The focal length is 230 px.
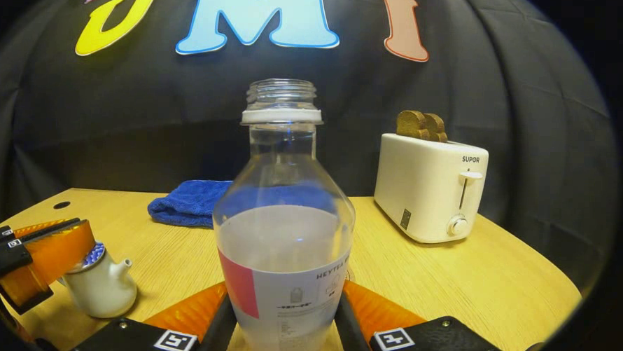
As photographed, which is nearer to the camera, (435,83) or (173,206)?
(173,206)

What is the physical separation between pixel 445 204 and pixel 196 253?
322 millimetres

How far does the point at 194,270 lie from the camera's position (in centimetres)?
19.8

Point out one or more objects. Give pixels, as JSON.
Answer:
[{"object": "teapot lid", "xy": [94, 254]}, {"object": "water bottle", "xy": [283, 236]}, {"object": "bench", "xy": [463, 278]}]

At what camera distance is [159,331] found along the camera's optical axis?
51 mm

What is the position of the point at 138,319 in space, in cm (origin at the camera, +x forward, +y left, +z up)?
(10.5, 14.2, -13.9)

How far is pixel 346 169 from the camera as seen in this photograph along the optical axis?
45.9 centimetres

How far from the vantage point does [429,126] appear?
306 mm

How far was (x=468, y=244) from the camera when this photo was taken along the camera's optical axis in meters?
0.259

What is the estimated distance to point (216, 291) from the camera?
10.5cm

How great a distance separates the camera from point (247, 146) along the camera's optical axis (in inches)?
16.57

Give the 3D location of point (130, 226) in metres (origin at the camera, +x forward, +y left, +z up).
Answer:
(0.273, 0.301, -0.095)

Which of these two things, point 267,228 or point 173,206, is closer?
point 267,228

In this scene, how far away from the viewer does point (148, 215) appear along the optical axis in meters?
0.324

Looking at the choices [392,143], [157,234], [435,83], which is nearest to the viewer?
[157,234]

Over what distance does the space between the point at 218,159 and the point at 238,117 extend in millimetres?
105

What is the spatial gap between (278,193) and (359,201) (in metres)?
0.396

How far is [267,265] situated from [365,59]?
1.554 feet
